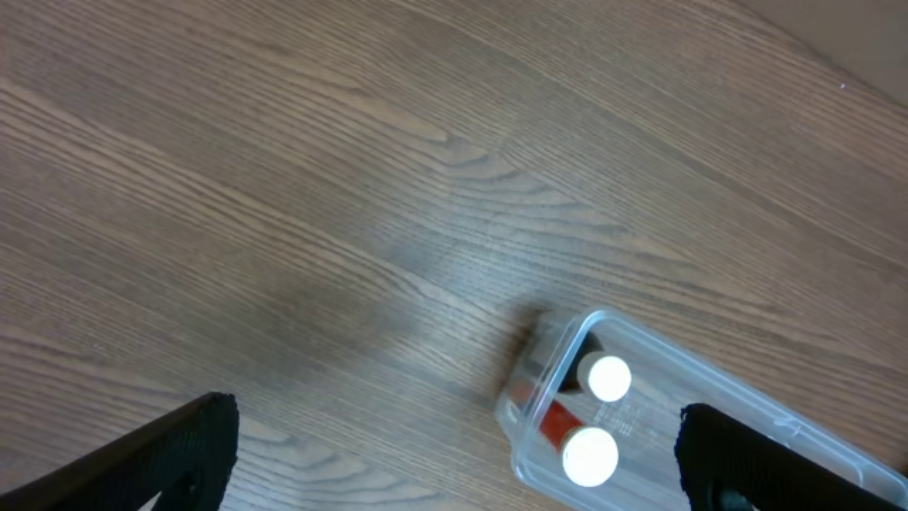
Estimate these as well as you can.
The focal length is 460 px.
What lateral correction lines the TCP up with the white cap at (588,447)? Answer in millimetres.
77 to the right

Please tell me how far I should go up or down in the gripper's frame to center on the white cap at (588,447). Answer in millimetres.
147 down

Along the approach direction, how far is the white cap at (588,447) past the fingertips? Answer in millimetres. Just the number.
122

